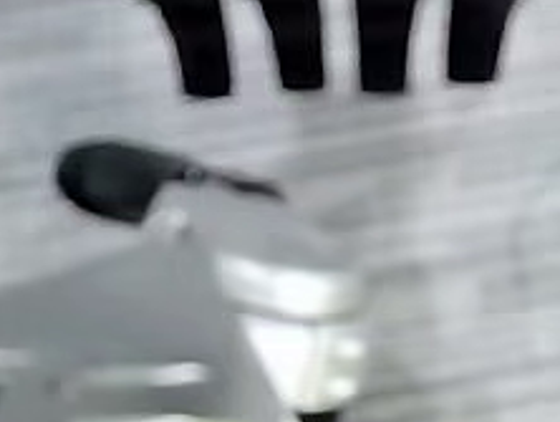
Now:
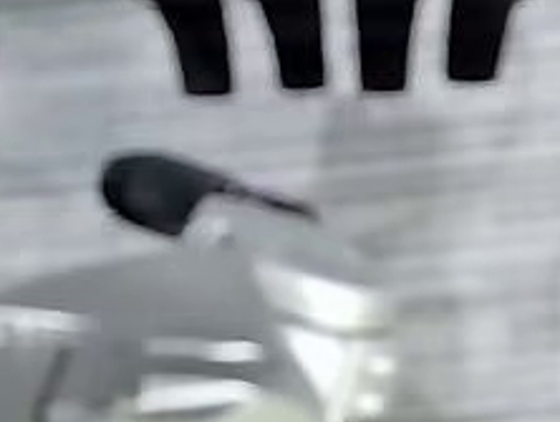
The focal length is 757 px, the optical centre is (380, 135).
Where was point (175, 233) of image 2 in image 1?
[135, 222]
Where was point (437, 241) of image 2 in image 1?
[404, 208]
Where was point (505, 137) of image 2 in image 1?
[467, 100]
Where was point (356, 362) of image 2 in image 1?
[324, 347]
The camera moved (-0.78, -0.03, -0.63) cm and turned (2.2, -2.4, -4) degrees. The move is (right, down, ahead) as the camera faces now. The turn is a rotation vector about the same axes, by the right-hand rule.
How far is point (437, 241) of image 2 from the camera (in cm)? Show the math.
Same point in image 1: (404, 208)
Lens distortion: small
Corrected for the turn = (404, 208) rotated by (-2.2, 2.4, 4) degrees = (430, 240)
Disparity in x = 430 - 437 = -7 px, too small to triangulate
Estimated depth ≈ 65.1 cm
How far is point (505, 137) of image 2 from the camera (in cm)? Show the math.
Same point in image 1: (467, 100)
Lens distortion: small
Corrected for the turn = (467, 100) rotated by (-2.2, 2.4, 4) degrees = (500, 136)
Disparity in x = 500 - 505 = -5 px, too small to triangulate
Estimated depth ≈ 66.3 cm
